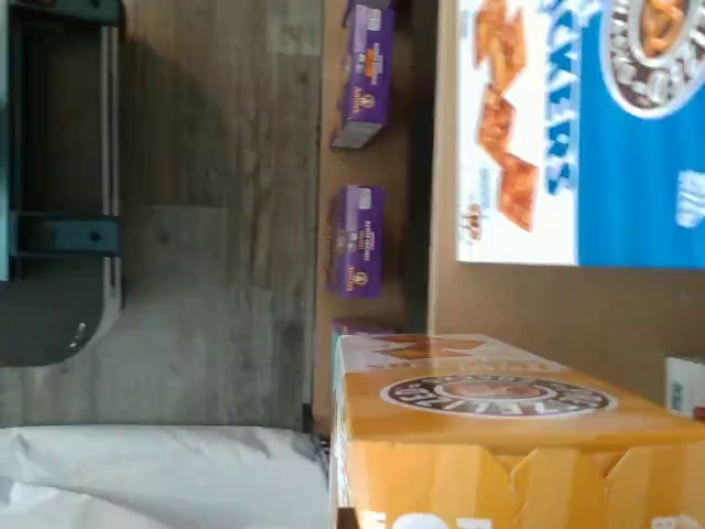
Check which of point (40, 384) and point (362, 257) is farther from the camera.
Point (40, 384)
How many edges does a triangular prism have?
A triangular prism has nine edges.
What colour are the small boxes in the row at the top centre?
purple
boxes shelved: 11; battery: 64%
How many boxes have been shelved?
11 boxes have been shelved.
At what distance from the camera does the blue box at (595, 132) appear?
Approx. 216 mm
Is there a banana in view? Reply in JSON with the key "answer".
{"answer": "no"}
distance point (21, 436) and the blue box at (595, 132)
Approx. 1007 mm
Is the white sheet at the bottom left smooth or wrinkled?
wrinkled
